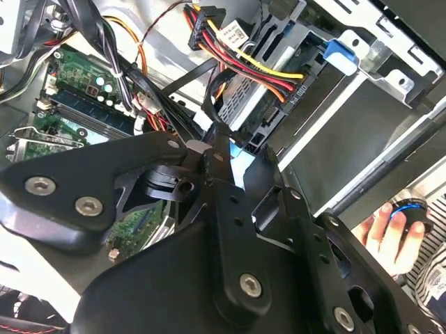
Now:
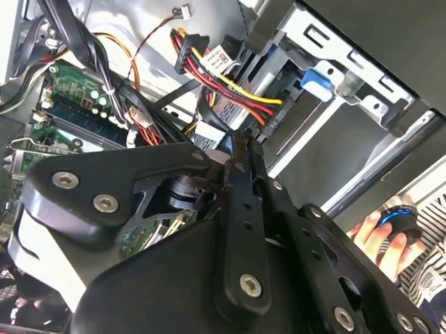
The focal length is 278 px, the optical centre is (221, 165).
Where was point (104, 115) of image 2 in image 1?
[110, 103]
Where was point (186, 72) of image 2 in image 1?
[200, 48]
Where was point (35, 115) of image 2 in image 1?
[39, 102]
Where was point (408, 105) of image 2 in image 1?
[437, 79]
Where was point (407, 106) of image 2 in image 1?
[436, 80]
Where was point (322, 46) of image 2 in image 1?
[350, 12]
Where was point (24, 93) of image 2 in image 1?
[28, 80]
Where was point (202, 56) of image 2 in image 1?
[218, 29]
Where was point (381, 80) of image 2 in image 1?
[410, 50]
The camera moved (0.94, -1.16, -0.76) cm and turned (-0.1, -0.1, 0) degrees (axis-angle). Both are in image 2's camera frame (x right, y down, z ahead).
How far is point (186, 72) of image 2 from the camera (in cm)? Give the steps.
Match in image 1: (200, 48)
Lens distortion: small
Without the rotation = (200, 48) rotated by (0.1, 0.1, 0) degrees = (200, 47)
Disparity in y = 47 - 72 = -25 px
Pixels from centre = 47 - 165 = -118 px
Depth = (focal length * move down - pixels from centre * move ahead) / disparity = (278 * (-1.16) - (-118) * (-0.76)) / (-25) = (-322.48 - 89.68) / (-25) = -412.16 / (-25) = 16.5 cm
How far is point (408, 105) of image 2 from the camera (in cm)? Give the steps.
Match in image 1: (437, 79)
Lens distortion: small
Without the rotation = (437, 79) rotated by (0.1, 0.1, 0) degrees = (438, 78)
Disparity in x = 438 - 408 = 30 px
Pixels from centre = 438 - 221 = 217 px
Depth = (focal length * move right - pixels from centre * move ahead) / disparity = (278 * 0.94 - 217 * (-0.76)) / 30 = (261.32 - (-164.92)) / 30 = 426.24 / 30 = 14.2 cm
